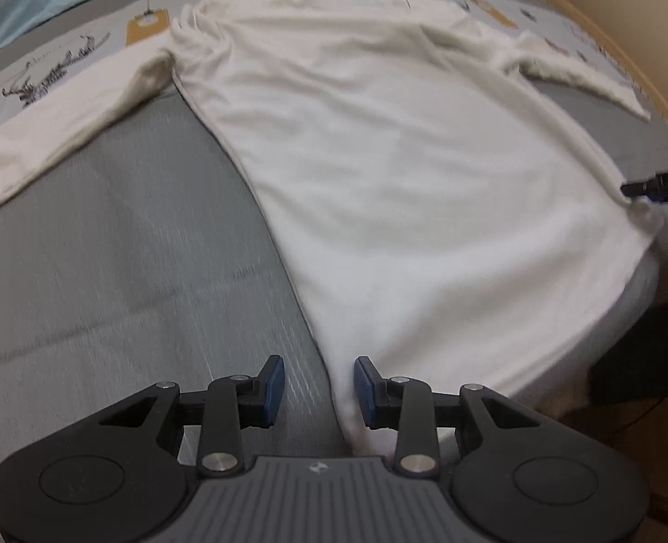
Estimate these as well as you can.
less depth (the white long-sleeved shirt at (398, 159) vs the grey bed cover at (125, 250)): The grey bed cover.
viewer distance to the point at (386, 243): 21.9 centimeters.
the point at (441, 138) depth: 27.0 centimeters.
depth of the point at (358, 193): 23.2 centimeters.
